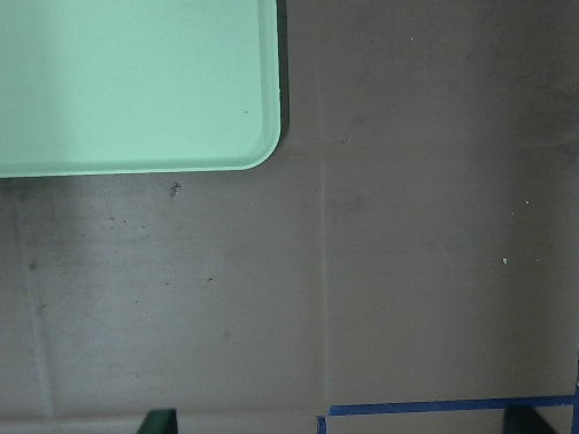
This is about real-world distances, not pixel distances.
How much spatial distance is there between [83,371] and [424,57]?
0.395m

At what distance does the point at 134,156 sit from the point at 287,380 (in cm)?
23.5

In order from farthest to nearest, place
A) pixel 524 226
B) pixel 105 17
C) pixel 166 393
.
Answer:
pixel 166 393 > pixel 524 226 > pixel 105 17

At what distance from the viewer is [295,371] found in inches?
18.62

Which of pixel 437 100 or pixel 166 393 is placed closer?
pixel 437 100

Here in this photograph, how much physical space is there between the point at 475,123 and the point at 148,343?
1.098ft

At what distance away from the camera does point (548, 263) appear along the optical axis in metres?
0.454

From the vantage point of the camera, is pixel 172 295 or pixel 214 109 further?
pixel 172 295

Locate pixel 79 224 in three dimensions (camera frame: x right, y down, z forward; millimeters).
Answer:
(-174, 6, 446)

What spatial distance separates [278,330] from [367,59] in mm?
240

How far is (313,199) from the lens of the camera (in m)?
0.442

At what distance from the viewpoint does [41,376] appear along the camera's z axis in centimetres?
47.3

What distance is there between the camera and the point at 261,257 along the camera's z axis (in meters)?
0.452

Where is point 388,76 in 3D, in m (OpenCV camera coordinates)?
(0.079, -0.112, 0.424)

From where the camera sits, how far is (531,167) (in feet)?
1.437

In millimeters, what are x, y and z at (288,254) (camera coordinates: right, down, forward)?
(0, 32, 452)

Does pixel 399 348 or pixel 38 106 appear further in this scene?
pixel 399 348

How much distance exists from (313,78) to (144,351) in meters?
0.275

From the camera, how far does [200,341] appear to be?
0.467 metres

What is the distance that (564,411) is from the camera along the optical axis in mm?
483

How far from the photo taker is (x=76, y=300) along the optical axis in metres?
0.459

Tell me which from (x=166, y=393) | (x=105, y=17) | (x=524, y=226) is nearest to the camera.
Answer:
(x=105, y=17)

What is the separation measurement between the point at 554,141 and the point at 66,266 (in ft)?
1.382
